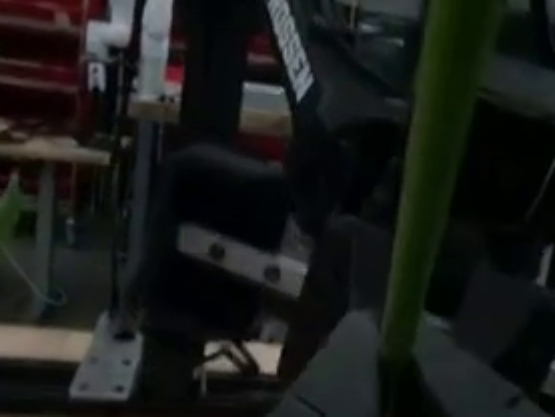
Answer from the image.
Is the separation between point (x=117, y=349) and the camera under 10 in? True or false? false
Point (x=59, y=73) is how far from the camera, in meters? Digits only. 3.274
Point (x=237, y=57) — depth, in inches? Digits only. 20.1
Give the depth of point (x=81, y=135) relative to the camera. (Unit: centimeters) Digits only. 287.4
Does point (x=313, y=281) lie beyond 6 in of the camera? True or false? true
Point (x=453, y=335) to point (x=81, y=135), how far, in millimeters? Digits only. 2864
